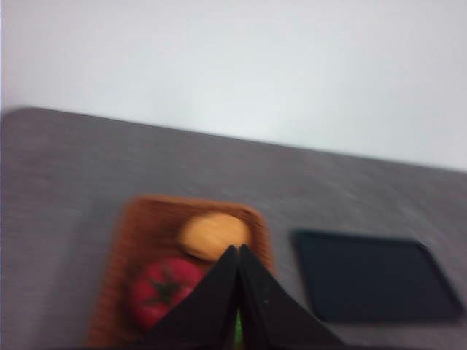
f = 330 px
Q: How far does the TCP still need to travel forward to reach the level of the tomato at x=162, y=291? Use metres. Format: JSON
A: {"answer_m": 0.183}
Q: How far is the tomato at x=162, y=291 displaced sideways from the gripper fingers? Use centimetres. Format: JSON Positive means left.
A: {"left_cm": 8.2}
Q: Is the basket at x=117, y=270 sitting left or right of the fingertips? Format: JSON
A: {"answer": "left"}
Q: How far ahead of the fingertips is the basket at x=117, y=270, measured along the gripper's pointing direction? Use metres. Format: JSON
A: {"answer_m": 0.208}
